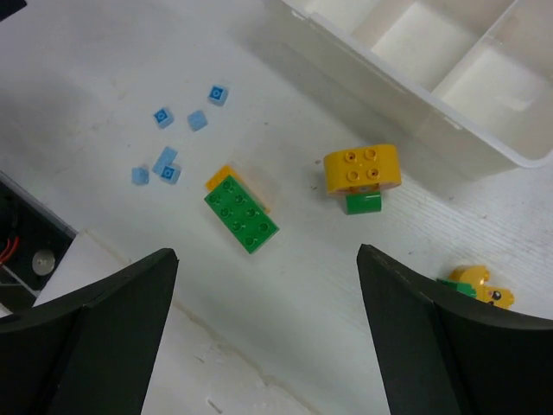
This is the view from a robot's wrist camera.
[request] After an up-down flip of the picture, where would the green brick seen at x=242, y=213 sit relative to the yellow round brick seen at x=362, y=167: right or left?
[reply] left
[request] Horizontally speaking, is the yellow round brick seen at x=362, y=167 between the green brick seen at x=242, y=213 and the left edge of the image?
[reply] no
